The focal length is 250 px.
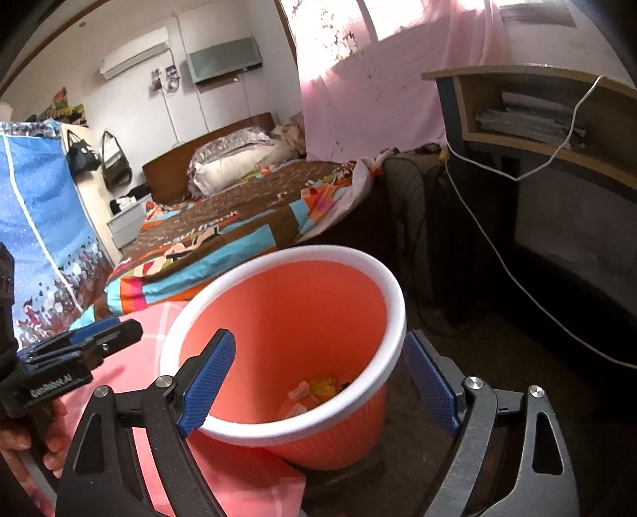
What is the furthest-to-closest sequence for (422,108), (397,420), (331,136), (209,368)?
(331,136), (422,108), (397,420), (209,368)

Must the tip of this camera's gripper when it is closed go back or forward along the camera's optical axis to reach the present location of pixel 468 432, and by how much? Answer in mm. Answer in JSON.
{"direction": "back", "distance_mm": 82}

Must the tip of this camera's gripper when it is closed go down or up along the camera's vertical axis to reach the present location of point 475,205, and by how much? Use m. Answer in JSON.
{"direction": "up", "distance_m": 0.151}

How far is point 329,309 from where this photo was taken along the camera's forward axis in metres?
0.36

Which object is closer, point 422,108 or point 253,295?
point 253,295

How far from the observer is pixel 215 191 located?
1.70 m

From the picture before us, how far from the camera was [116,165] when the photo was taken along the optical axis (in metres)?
1.68

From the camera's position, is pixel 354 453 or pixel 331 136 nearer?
pixel 354 453

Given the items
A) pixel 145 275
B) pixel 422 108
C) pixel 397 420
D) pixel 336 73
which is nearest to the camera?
pixel 397 420

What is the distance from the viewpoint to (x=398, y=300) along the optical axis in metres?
0.22

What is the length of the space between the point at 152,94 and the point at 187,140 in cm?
71.3

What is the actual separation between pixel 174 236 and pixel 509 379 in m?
1.39

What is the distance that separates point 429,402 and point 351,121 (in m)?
1.39

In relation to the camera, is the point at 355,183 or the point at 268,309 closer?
the point at 268,309

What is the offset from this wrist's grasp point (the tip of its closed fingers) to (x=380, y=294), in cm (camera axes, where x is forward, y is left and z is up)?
(12.5, -6.7, 0.6)

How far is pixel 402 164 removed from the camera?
58.5cm

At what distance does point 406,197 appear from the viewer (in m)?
0.62

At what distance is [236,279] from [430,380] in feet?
1.04

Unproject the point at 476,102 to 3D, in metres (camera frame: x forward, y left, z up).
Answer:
(0.329, -0.321, 0.327)

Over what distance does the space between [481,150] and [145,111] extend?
277.7 centimetres

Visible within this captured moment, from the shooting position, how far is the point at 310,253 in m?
0.35

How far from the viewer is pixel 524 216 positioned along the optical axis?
46.4 cm

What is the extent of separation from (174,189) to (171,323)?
222.2 cm

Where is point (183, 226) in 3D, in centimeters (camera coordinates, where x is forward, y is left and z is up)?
(115.2, 70.1, 20.9)

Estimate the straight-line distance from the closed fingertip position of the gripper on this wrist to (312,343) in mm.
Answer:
303

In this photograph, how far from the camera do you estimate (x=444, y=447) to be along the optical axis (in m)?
0.35

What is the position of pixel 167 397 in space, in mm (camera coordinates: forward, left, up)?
(63, 50, -45)
